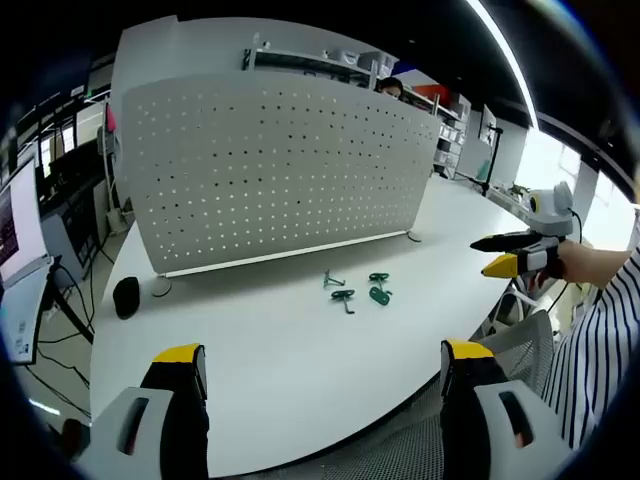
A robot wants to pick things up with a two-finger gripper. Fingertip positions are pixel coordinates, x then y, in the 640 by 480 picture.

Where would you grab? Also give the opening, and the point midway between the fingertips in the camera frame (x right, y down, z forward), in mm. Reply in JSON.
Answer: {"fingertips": [[361, 286], [396, 311]], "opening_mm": 89, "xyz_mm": [109, 100, 390]}

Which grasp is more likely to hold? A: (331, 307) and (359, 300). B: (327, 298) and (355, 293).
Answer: B

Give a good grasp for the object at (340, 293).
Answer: [[332, 290], [349, 301]]

